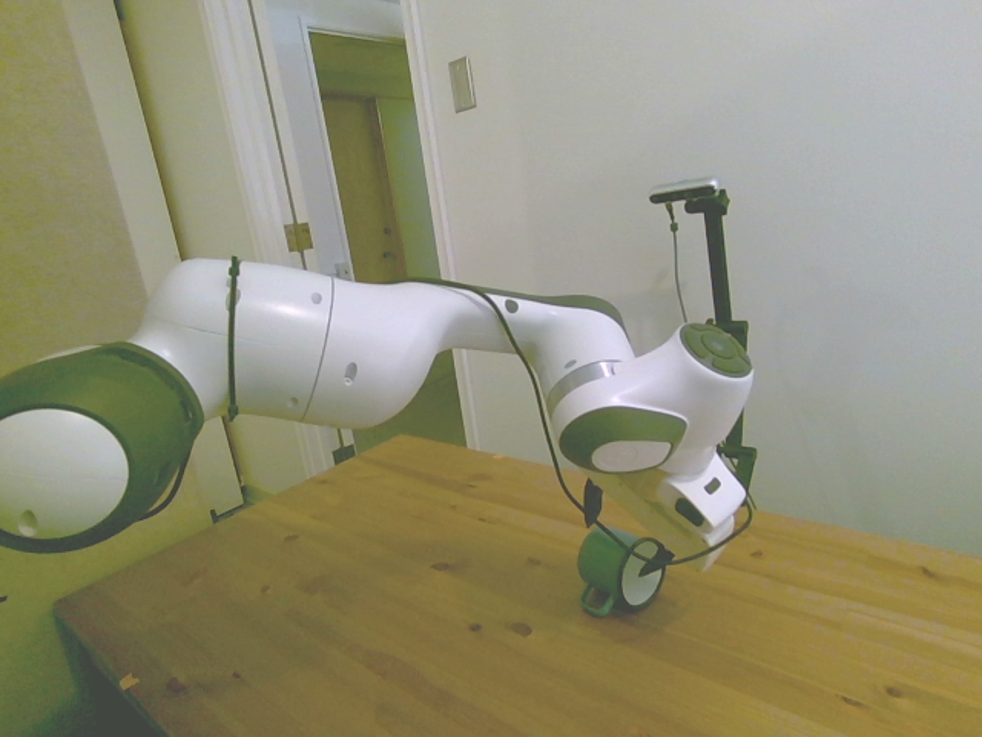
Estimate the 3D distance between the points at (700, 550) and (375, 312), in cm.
41.9
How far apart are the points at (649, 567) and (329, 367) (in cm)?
48.7
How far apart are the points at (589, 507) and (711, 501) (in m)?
0.195
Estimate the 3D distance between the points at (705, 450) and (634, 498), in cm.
12.8
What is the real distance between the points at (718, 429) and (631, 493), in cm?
16.2
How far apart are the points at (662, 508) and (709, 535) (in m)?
0.061
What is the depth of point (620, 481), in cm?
66.6
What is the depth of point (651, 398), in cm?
50.0
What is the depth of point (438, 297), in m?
0.481
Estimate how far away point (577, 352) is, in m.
0.538
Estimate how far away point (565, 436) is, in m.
0.513
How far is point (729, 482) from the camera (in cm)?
59.5
